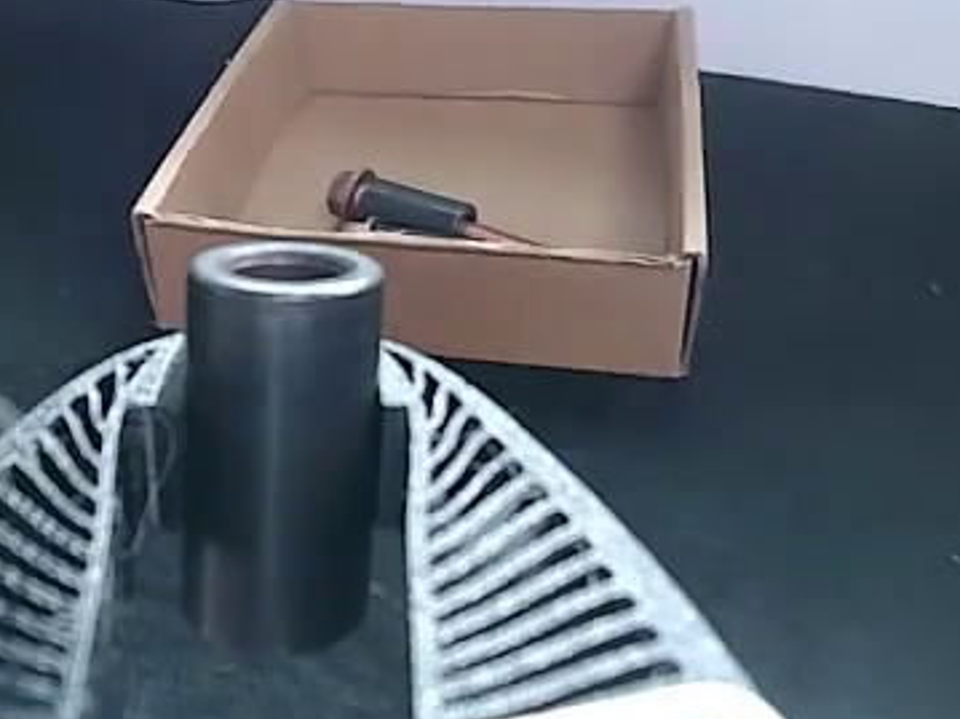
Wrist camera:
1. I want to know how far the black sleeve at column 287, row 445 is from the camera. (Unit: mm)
approx. 119 mm
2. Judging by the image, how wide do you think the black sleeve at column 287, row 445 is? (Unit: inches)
approx. 0.8 in
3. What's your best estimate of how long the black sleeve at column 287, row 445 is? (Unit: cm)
approx. 4.1 cm
